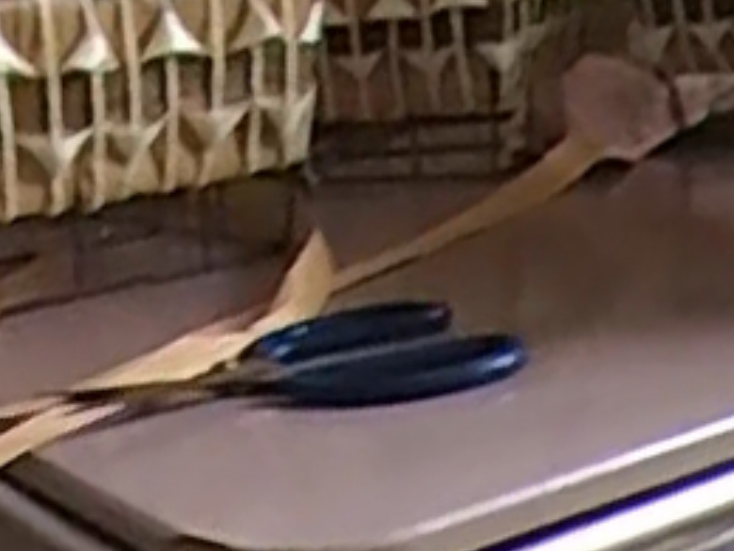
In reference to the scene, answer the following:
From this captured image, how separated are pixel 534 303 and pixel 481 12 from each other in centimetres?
18.8

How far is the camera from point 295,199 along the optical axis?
35.51 inches

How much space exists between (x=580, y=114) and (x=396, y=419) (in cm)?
53.8

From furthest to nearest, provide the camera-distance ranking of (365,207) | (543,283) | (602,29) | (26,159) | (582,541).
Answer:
(602,29) > (365,207) > (543,283) > (26,159) > (582,541)

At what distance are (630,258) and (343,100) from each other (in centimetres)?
21.6

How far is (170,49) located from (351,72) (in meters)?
0.276

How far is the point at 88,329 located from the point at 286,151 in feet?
0.476

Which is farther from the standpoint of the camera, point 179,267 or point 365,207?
point 365,207

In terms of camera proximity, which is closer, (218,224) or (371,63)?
(218,224)

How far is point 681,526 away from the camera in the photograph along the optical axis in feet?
1.642

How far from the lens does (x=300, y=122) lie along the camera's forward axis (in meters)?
0.877

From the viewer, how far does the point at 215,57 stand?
32.92 inches

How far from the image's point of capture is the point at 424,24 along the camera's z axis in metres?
1.040

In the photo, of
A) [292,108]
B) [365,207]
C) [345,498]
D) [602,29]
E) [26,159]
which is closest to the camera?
[345,498]

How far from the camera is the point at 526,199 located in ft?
3.330

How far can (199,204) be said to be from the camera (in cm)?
88.2

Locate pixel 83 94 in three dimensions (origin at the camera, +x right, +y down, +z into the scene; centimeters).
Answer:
(-13.6, -8.7, 79.3)

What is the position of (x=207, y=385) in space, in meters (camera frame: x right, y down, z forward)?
(-0.058, 0.040, 0.603)

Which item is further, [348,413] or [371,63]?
[371,63]

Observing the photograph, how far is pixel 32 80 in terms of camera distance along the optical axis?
0.783 metres

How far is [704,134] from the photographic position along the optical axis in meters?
1.102

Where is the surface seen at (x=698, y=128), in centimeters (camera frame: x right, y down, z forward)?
(22.4, -9.9, 110.8)

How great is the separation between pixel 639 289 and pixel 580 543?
1.973ft
